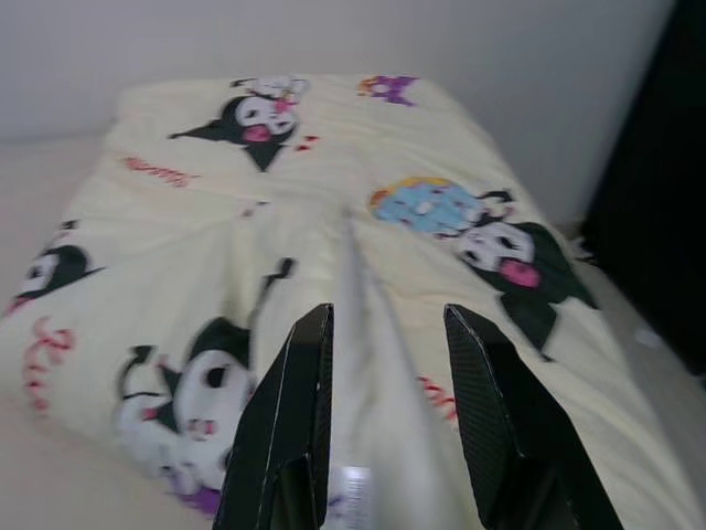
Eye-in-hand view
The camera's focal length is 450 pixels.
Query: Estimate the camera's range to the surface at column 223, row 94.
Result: approx. 84.1 cm
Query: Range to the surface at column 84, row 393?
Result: approx. 39.0 cm
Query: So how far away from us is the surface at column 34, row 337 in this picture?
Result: approx. 42.0 cm
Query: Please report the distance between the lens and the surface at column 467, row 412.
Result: approx. 9.4 cm
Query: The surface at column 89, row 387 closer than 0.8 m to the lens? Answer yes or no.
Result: yes
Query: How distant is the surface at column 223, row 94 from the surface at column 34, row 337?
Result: approx. 57.2 cm
